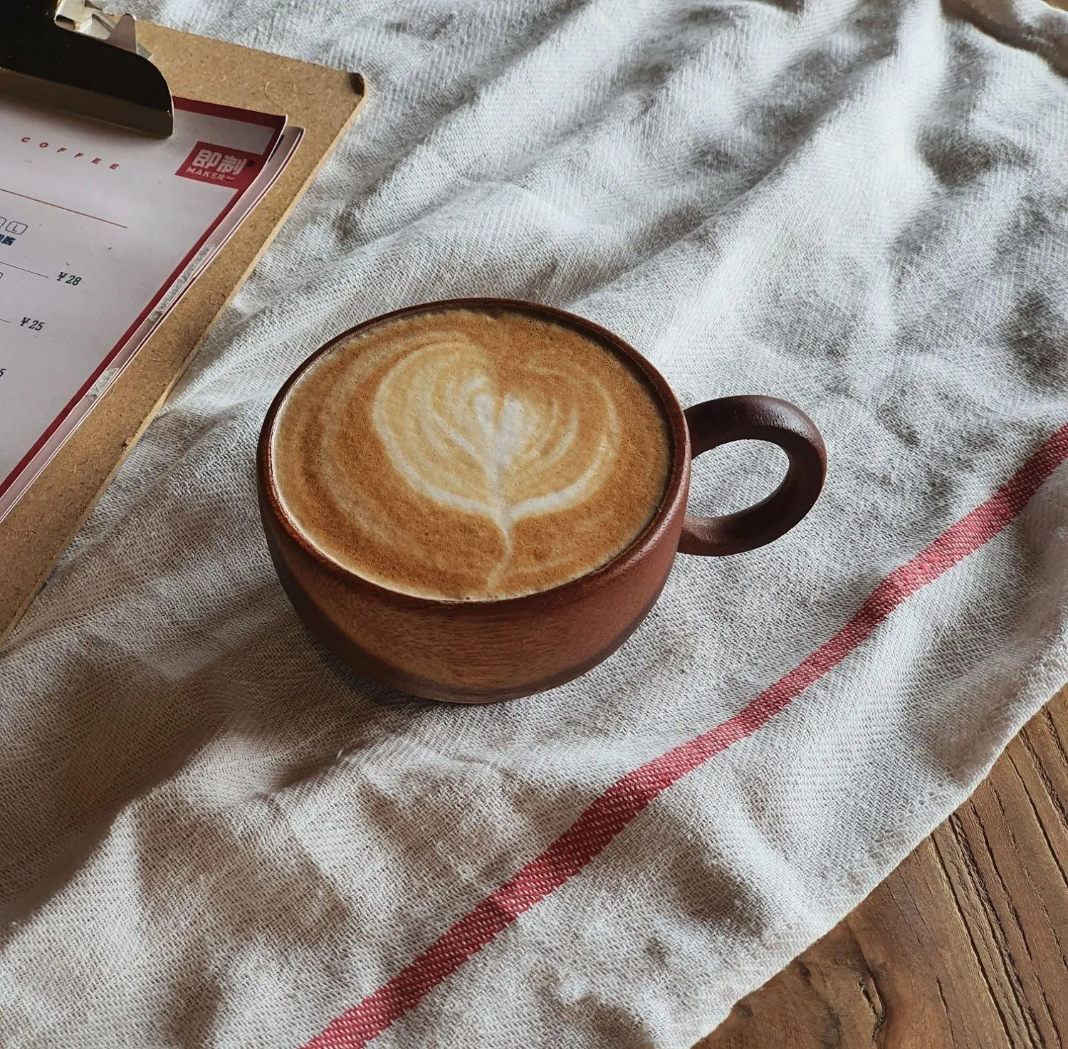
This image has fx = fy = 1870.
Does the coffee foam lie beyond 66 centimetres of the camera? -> no
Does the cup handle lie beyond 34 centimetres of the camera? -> yes
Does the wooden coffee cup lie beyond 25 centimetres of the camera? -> yes
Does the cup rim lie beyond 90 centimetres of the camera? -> no
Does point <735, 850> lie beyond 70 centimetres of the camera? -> no
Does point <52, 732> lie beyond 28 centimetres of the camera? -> yes
